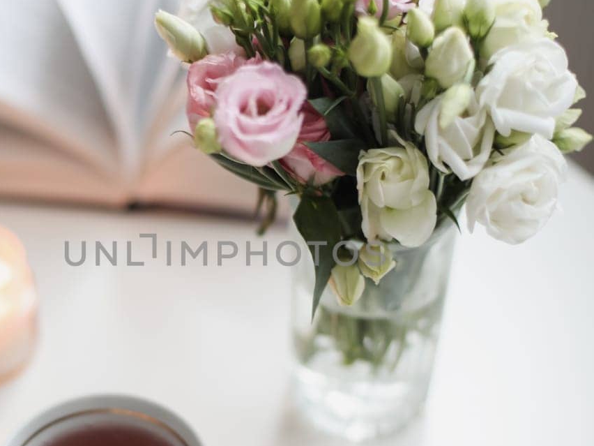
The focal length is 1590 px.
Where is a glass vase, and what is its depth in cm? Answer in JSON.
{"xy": [371, 343], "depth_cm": 77.3}
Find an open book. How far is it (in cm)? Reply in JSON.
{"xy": [81, 46], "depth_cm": 91.1}
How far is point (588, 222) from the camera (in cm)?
95.9
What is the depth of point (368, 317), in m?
0.76
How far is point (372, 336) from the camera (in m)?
0.77
